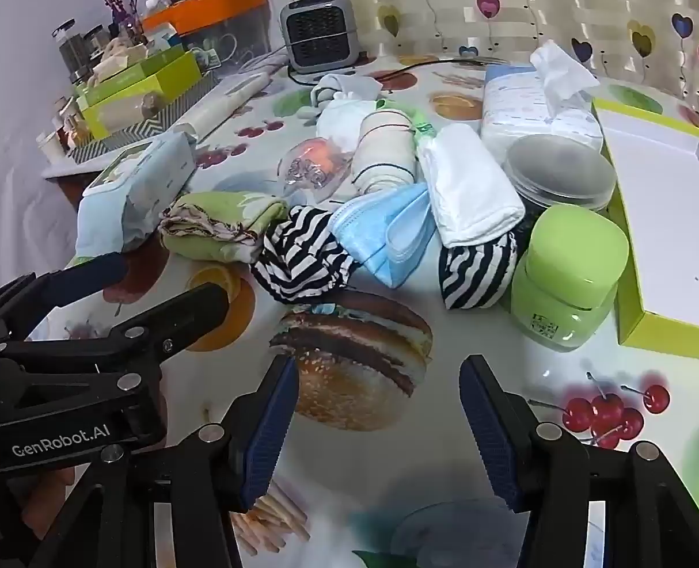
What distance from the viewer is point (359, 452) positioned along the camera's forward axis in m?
0.158

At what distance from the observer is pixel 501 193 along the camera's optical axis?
0.171 meters

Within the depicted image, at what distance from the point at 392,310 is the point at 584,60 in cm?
64.7

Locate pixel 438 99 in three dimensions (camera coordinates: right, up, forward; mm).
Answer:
(102, 217, 368)

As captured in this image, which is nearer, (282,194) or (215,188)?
(282,194)

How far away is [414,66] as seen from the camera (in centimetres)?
45.4

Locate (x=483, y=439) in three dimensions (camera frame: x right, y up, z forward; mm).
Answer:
(37, -45, 89)

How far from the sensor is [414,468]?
0.483 ft

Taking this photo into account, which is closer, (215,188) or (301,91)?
(215,188)

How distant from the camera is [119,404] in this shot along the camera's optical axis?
0.242ft

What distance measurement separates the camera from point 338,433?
0.166 meters

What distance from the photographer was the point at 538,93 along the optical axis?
20.2 centimetres

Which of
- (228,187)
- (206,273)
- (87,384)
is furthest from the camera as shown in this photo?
(228,187)

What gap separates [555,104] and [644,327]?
6.03 inches

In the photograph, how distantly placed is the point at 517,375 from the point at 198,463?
0.504 feet

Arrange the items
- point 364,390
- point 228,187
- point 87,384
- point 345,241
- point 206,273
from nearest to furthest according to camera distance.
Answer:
point 87,384 < point 364,390 < point 345,241 < point 206,273 < point 228,187

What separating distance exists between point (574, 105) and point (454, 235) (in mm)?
145

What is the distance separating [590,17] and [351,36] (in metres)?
0.444

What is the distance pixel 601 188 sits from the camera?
0.495 feet

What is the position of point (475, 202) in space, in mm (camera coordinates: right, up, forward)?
(67, 43, 177)

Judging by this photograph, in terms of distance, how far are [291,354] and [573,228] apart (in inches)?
6.40

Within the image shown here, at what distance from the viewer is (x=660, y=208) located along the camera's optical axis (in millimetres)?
200
